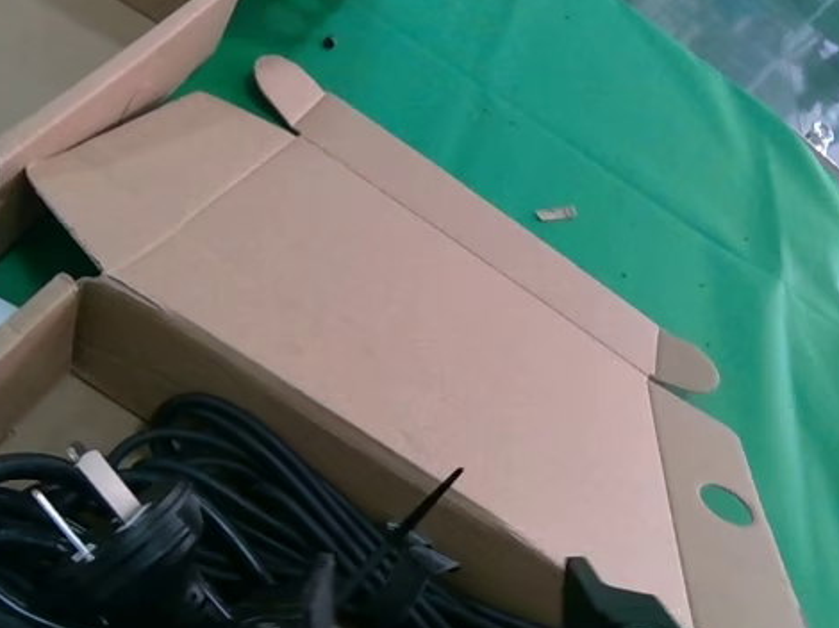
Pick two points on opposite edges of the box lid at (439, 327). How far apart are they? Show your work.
True span ≈ 32.3 cm
Opposite edges: (129, 123), (775, 548)
Span in the image = sqrt((775 - 129)^2 + (548 - 123)^2) = 773 px
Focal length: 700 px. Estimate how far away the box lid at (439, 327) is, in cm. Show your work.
Distance from the camera = focal length * true span / span in the image = 700 * 32.3 / 773 = 29.2 cm
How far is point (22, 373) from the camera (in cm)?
20.3
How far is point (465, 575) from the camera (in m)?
0.237
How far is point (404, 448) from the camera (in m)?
0.227
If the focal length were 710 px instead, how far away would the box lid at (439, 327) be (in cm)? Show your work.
Distance from the camera = focal length * true span / span in the image = 710 * 32.3 / 773 = 29.7 cm
